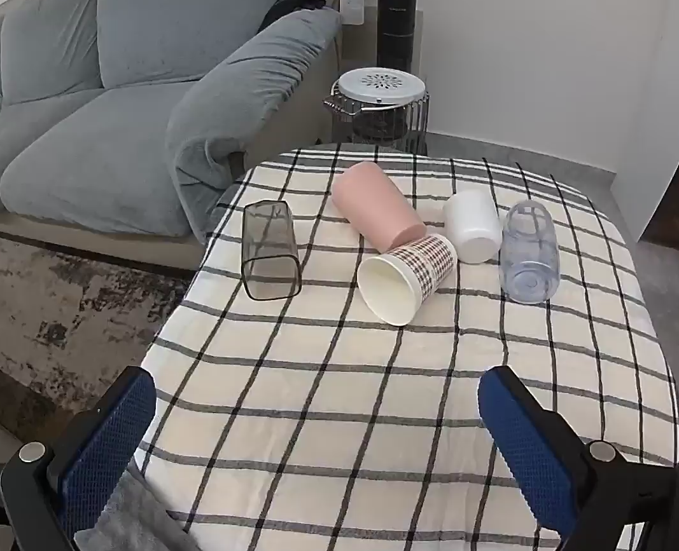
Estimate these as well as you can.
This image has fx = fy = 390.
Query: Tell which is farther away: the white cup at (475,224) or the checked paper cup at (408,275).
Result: the white cup
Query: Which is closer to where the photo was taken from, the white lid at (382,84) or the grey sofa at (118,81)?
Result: the white lid
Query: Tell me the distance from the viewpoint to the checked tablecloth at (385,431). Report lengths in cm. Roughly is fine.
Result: 32 cm
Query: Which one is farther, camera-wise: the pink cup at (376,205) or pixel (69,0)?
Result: pixel (69,0)
